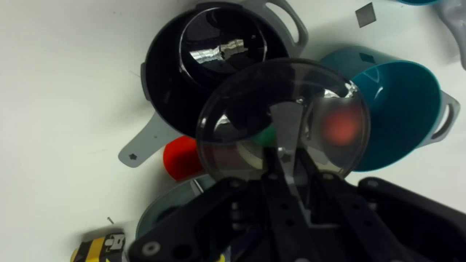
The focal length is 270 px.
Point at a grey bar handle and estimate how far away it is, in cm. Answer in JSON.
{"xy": [450, 103], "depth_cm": 24.6}
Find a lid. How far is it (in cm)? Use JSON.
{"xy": [287, 99], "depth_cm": 15.6}
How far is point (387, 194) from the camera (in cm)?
11.2
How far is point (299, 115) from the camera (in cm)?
15.9
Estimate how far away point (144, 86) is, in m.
0.21
